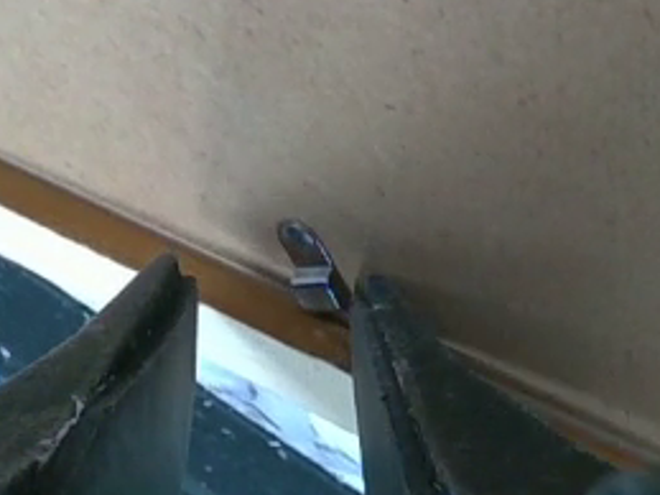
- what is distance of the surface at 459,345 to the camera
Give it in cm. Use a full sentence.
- The surface at 459,345 appears at a camera distance of 15.4 cm.
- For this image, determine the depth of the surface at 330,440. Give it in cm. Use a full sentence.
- From the viewpoint of this photo, the surface at 330,440 is 20.2 cm away.
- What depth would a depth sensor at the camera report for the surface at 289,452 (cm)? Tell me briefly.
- The depth at the surface at 289,452 is 21.8 cm.
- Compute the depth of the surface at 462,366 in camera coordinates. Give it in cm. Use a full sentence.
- The range from the camera to the surface at 462,366 is 10.3 cm.
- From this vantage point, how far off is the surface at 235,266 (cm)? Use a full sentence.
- The camera sees the surface at 235,266 at a depth of 17.2 cm.
